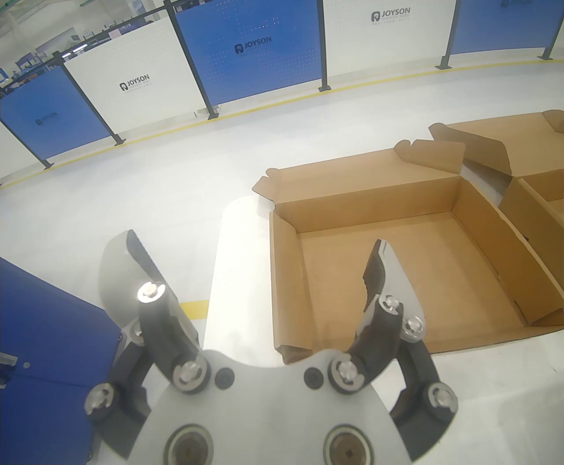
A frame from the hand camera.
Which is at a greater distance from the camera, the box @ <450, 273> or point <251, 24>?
Point <251, 24>.

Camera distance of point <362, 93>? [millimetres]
2387 millimetres.

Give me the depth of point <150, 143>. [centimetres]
284.5 centimetres.

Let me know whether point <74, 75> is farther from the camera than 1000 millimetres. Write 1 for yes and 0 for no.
1

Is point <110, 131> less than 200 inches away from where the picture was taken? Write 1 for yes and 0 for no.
1

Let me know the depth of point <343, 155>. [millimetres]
1715 millimetres.

